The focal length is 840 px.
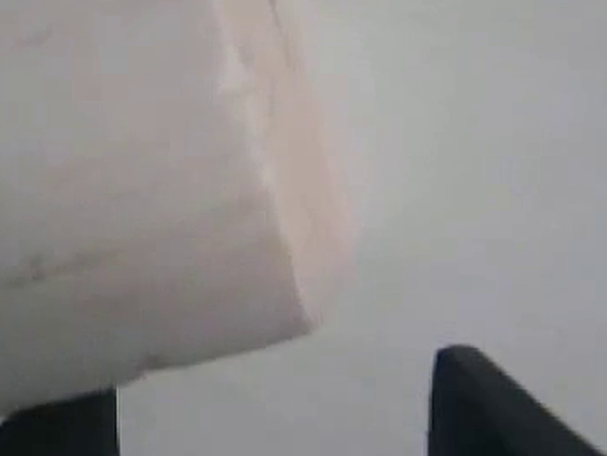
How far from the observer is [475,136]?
0.165 metres

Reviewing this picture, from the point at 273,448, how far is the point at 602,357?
67 mm

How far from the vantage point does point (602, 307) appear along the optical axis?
165 mm

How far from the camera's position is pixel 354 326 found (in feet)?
0.563

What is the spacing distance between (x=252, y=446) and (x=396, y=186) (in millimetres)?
61

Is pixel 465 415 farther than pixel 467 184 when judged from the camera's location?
No

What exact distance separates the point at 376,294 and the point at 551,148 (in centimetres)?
4.4

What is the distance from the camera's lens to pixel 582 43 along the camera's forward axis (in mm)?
161

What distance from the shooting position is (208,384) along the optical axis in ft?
0.580

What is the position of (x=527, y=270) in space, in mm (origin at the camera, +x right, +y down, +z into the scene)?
(43, 8, 166)

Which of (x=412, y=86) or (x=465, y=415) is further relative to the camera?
(x=412, y=86)

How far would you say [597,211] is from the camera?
0.164m

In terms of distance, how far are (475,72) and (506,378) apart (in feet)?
0.242

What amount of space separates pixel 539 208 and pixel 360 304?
3.9 cm

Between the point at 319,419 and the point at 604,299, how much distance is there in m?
0.060

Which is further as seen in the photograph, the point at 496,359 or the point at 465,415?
the point at 496,359

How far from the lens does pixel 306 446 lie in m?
0.175

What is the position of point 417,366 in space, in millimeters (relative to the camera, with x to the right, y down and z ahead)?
(22, 27, 171)

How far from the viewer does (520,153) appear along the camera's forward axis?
16.4 centimetres

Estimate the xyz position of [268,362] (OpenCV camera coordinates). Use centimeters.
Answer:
(-0.7, 2.7, 17.5)

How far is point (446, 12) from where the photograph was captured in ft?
0.537
